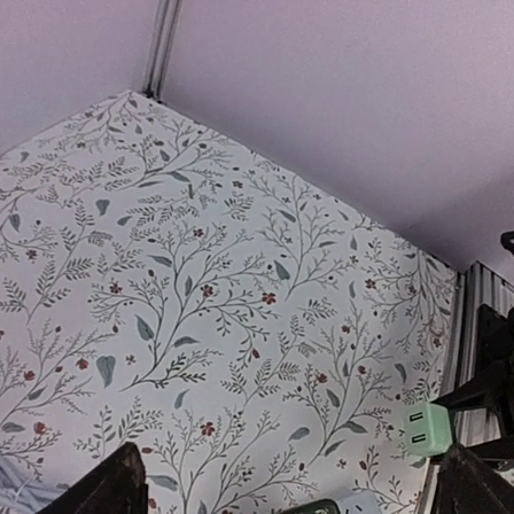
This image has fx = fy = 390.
(1) If you were moving the green plug instead, would you move it right or left, as the camera sees it, to put it dead centre?
Solution: left
(2) As the camera sees it, are both 'the gripper isn't left of the white power strip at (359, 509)' and 'the white power strip isn't right of the gripper' true?
Solution: no
(3) Which of the gripper's sides, left or right, faces away from the green plug from the wrist camera's view?
Solution: left
